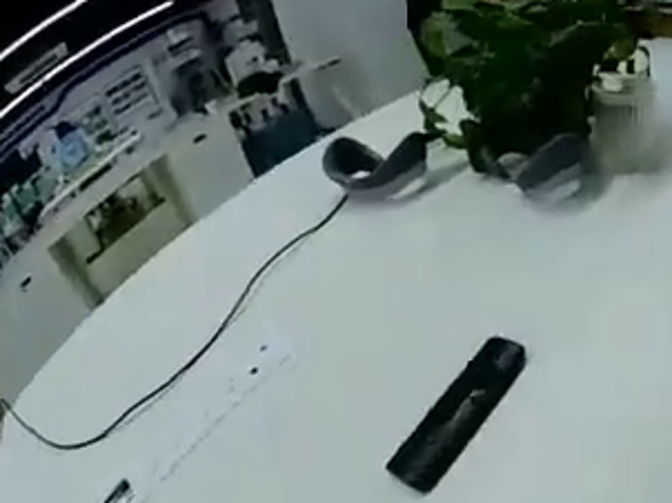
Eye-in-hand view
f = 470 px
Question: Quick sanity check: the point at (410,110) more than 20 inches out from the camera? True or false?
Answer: true

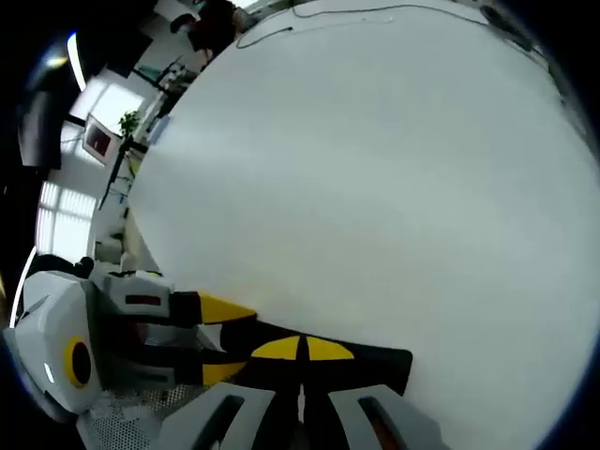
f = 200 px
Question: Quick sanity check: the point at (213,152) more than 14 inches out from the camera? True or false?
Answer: false

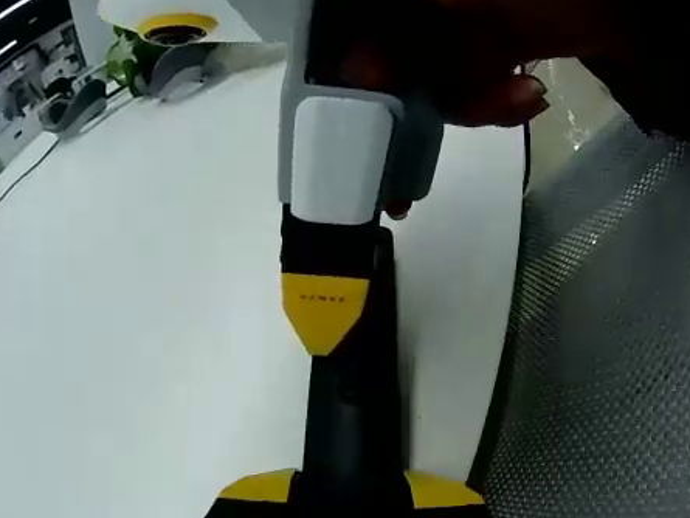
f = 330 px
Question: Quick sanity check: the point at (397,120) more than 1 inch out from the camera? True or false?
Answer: true

